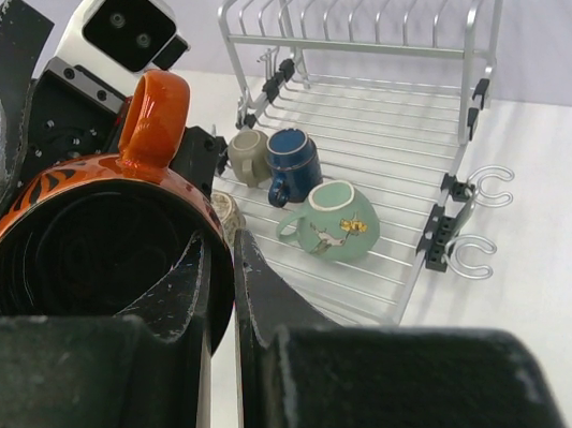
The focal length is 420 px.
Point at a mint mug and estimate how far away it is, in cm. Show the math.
Pixel: (338, 225)
Opposite edges: (308, 252), (363, 196)
Size in pixels = sqrt((363 - 308)**2 + (252 - 196)**2) = 78 px
Physical size ~ 8.7 cm
Distance from the camera = focal length * physical size / size in pixels = 420 * 8.7 / 78 = 46.8 cm
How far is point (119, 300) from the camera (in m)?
0.151
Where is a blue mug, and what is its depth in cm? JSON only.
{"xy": [293, 153], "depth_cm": 49.3}
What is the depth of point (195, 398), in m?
0.058
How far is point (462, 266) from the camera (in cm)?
44.5
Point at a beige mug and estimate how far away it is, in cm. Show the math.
Pixel: (248, 150)
Opposite edges: (246, 130), (251, 187)
Size in pixels = sqrt((251 - 246)**2 + (187 - 130)**2) = 57 px
Physical size ~ 7.9 cm
Distance from the camera = focal length * physical size / size in pixels = 420 * 7.9 / 57 = 58.2 cm
